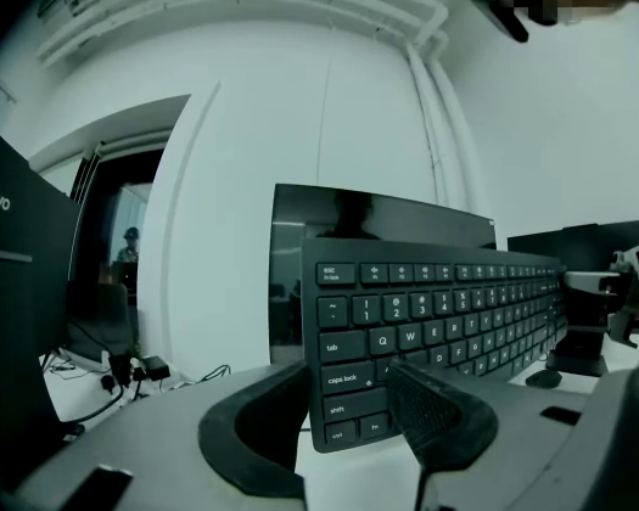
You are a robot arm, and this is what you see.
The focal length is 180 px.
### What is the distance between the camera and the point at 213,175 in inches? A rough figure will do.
22 inches.

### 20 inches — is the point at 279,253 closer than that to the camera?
Yes.

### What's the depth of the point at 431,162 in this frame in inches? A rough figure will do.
29 inches.

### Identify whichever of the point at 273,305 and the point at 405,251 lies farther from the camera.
The point at 273,305.

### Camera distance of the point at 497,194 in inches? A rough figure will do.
26 inches.

